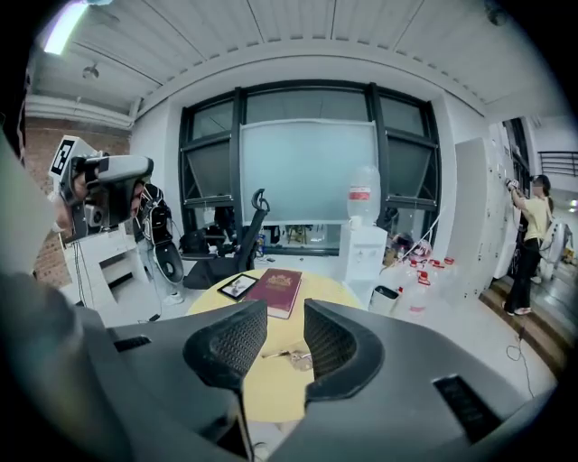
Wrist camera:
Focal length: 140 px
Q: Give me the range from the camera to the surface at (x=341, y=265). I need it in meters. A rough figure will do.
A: 1.14 m
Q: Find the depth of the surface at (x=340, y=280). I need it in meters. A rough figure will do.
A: 1.14 m
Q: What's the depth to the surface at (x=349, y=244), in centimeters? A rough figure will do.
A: 98 cm
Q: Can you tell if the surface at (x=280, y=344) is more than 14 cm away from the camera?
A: yes
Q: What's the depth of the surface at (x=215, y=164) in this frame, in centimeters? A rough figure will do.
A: 160 cm
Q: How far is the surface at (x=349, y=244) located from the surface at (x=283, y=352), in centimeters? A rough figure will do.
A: 87 cm
